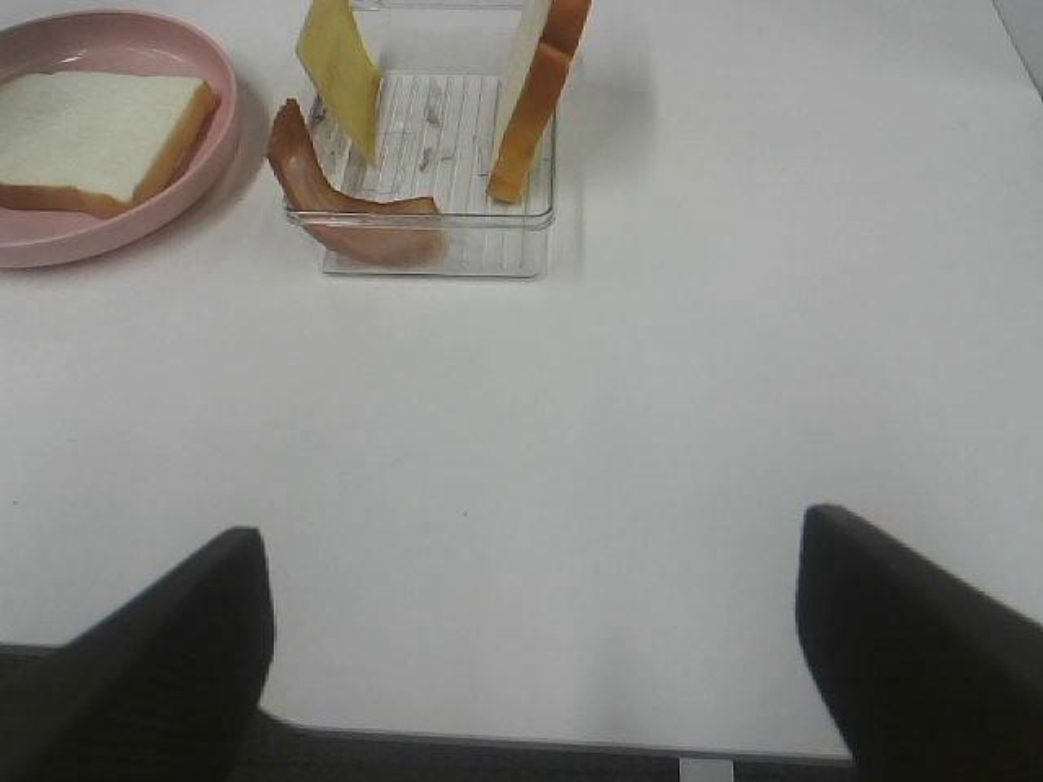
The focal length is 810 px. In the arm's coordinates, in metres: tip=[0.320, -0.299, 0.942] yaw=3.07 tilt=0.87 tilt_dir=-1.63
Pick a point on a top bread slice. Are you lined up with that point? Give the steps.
Top bread slice: at (548, 33)
Where the gripper would land, going straight down: (516, 719)
Error right in the picture ≈ 0.015 m
Error up in the picture ≈ 0.283 m
Picture right, in the arm's axes = (cos(yaw), sin(yaw)) = (cos(3.07), sin(3.07)) = (-0.997, 0.072)
Picture up, in the arm's axes = (-sin(yaw), cos(yaw)) = (-0.072, -0.997)
Move = error right × picture right + error up × picture up = 0.015 × (-0.997, 0.072) + 0.283 × (-0.072, -0.997) = (-0.035, -0.281) m
New position = tip + move = (0.320, -0.299) + (-0.035, -0.281) = (0.285, -0.580) m
Distance to move = √((-0.035)² + (-0.281)²) = 0.283 m
Lined up (within 0.02 m)? 0.283 ≥ 0.02, so no
